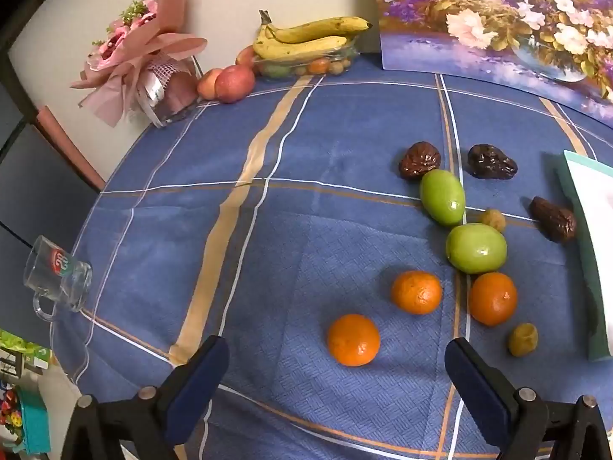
Relative to the orange near (x=352, y=338), the blue checked cloth near (x=254, y=221) in camera depth is farther.
To reach the blue checked cloth near (x=254, y=221), the orange near (x=352, y=338) would have to move horizontally in the image, toward the left.
the on-screen vertical direction for getting the orange near (x=352, y=338) to the blue checked cloth near (x=254, y=221) is up
